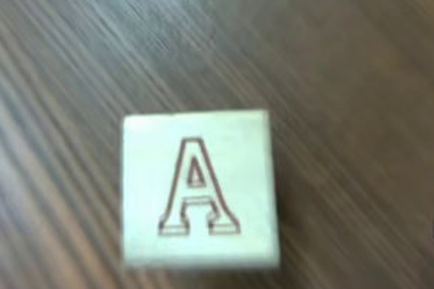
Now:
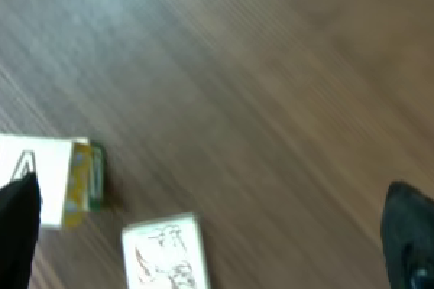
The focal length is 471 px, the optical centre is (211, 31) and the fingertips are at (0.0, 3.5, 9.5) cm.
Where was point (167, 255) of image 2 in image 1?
out of view
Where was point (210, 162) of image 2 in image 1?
[421, 160]
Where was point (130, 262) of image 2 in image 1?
out of view
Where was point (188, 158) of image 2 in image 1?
[388, 152]
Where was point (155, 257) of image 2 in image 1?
out of view
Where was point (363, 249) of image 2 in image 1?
out of view
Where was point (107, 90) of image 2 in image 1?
[258, 47]
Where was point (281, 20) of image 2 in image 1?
out of view
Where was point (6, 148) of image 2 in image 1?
[153, 134]
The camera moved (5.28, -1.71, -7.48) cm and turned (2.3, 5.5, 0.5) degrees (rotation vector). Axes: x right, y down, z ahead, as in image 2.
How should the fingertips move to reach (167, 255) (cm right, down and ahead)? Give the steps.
Match in image 1: out of view, so can't triangulate
Depth by eye: about 20.0 cm
Right of the camera = (x - centre x) * depth / focal length = (167 - 211) * 20.0 / 471 = -1.9 cm
Down from the camera = (y - centre y) * depth / focal length = (255 - 31) * 20.0 / 471 = 9.5 cm
Offset = (right, down, depth) - fingertips = (-1.9, 9.5, 20.0) - (0.0, 3.5, 9.5) = (-1.9, 6.0, 10.5) cm
Would closing now pinch that exact spot? no
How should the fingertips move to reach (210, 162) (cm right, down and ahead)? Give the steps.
Match in image 1: (421, 160)
Lens distortion: small
Without the rotation = (421, 160) rotated by (-2.3, -5.5, -0.5) degrees = (372, 174)
Shift in x = 372 - 210 = 162 px
Pixels from centre = 372 - 211 = 161 px
Depth = (focal length * move right - pixels from centre * move ahead) / shift = (471 * 5.28 - 161 * (-7.48)) / 162 = (2486.88 - (-1204.28)) / 162 = 3691.16 / 162 = 22.8 cm
Right of the camera = (x - centre x) * depth / focal length = (210 - 211) * 22.8 / 471 = 0.0 cm
Down from the camera = (y - centre y) * depth / focal length = (162 - 31) * 22.8 / 471 = 6.3 cm
Offset = (right, down, depth) - fingertips = (0.0, 6.3, 22.8) - (0.0, 3.5, 9.5) = (0.0, 2.8, 13.3) cm
Would closing now pinch that exact spot? no
